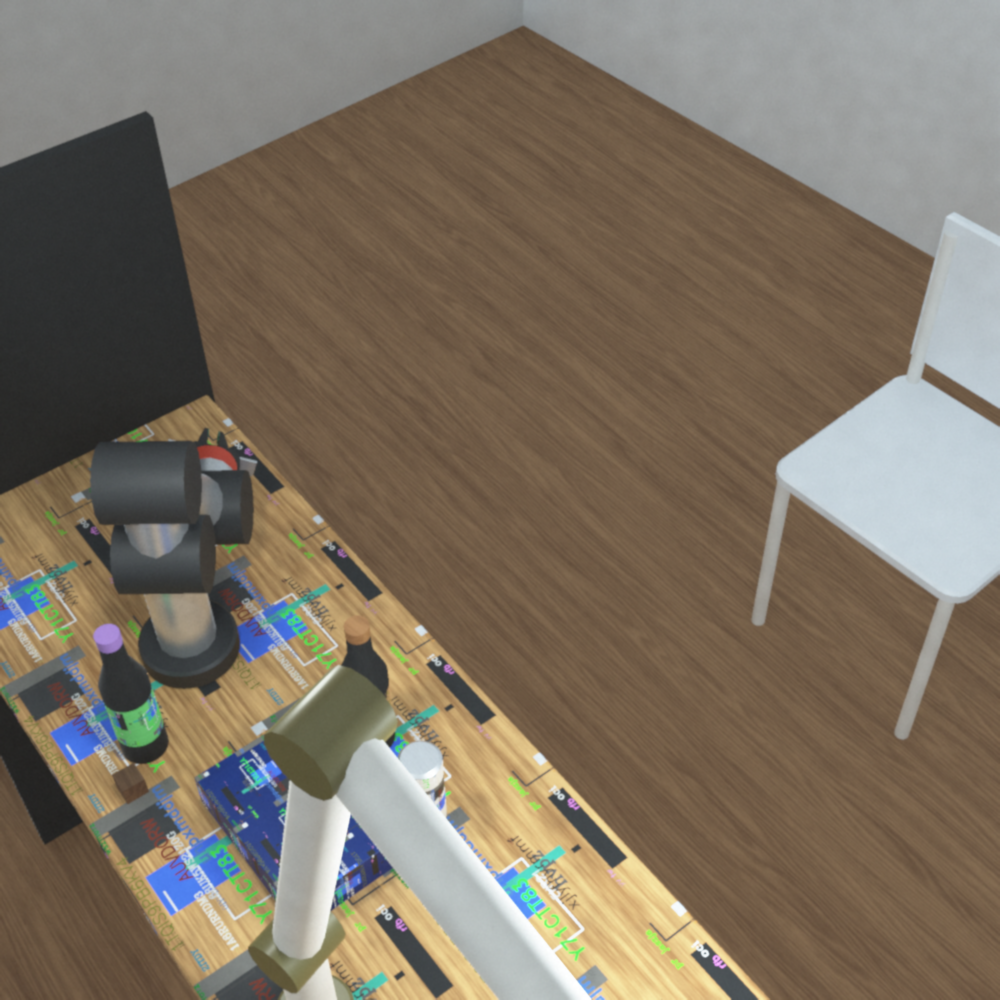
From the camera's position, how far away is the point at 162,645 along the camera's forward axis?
1.887 meters

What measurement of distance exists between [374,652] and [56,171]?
765mm

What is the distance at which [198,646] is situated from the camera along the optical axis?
188.3 cm

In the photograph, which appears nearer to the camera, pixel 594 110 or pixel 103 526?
pixel 103 526

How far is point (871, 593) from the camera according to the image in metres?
3.097

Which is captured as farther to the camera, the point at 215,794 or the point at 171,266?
the point at 171,266

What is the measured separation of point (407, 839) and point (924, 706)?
2.098 meters

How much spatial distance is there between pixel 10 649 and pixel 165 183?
67.4cm

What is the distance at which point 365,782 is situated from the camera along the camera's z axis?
102.5 cm

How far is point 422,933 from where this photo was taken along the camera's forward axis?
165.9 cm

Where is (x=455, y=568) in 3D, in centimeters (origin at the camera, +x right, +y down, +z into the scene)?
(-9.8, 15.1, 316.0)

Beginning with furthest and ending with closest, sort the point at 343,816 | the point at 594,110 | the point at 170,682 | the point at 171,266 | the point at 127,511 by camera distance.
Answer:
the point at 594,110 > the point at 171,266 > the point at 170,682 > the point at 127,511 > the point at 343,816

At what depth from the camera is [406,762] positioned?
1.660 m

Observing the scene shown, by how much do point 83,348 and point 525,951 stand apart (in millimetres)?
1339

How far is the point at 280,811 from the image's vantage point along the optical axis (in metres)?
1.705

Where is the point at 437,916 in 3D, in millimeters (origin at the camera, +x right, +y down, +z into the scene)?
(-45, 298, 1027)

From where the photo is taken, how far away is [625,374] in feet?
11.749
